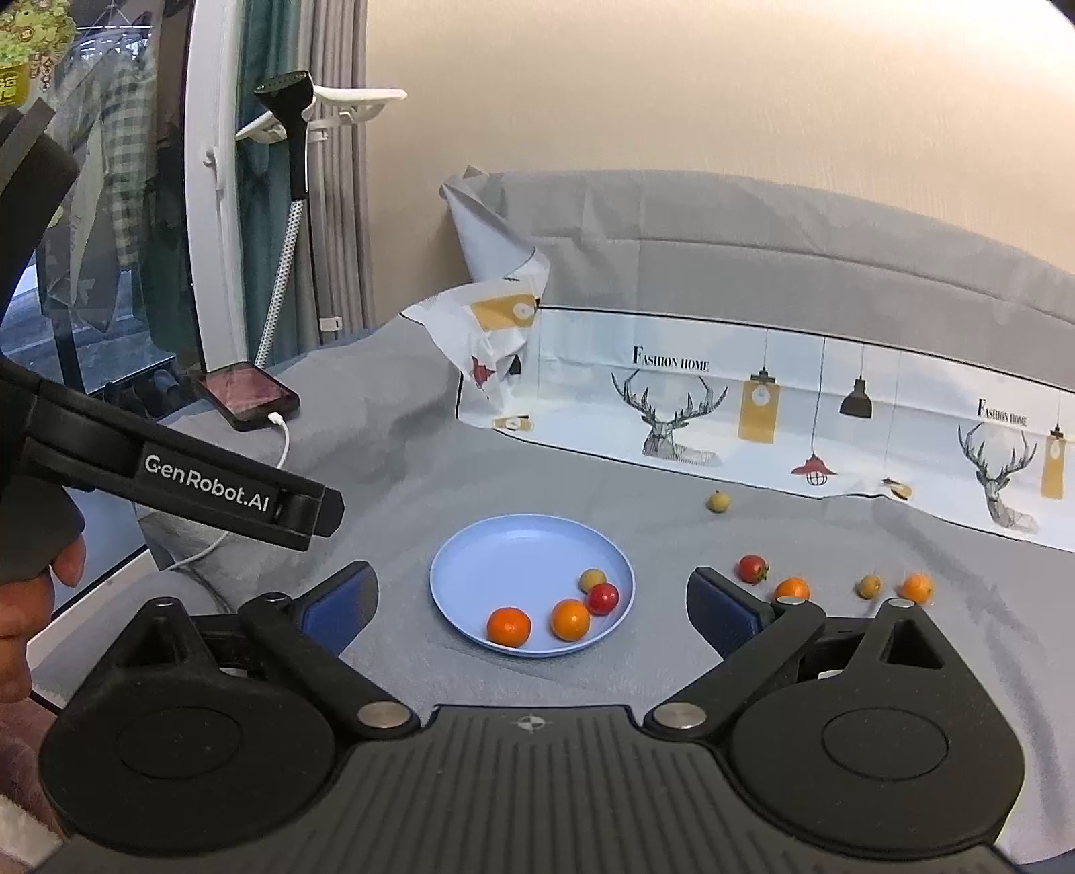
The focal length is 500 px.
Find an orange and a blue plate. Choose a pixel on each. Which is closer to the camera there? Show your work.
Orange: pixel (569, 620), depth ≈ 41.4 cm
Blue plate: pixel (524, 563), depth ≈ 51.2 cm
Depths: 41.4 < 51.2
Closer: orange
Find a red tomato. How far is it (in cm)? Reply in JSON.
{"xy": [603, 599], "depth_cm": 44.3}
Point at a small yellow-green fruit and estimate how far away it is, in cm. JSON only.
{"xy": [718, 502], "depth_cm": 59.7}
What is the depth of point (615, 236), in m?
0.77
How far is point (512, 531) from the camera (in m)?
0.55
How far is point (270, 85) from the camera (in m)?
0.62
